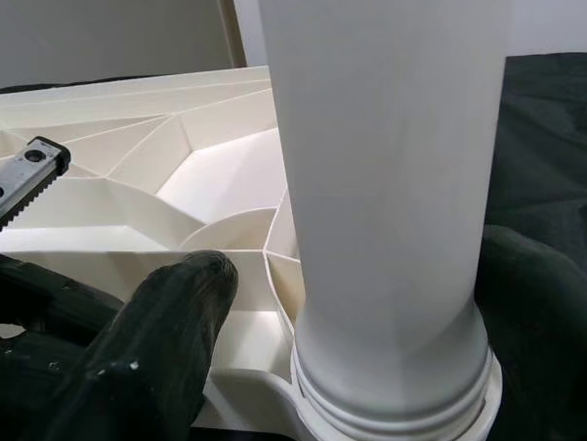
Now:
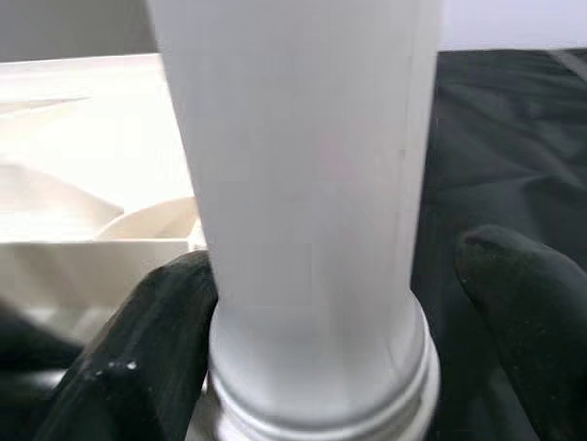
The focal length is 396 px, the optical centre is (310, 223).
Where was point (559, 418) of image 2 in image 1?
on the gripper
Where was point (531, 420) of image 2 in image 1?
on the gripper
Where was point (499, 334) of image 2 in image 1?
on the gripper
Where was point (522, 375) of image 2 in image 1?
on the gripper
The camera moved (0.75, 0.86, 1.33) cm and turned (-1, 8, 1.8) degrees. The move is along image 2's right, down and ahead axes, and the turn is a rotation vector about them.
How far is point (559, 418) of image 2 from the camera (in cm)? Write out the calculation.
In image 1: it moves with the camera, so can't triangulate
Estimated depth ~ 6.3 cm
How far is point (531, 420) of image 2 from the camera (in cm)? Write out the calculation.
In image 1: it moves with the camera, so can't triangulate
Estimated depth ~ 6.8 cm
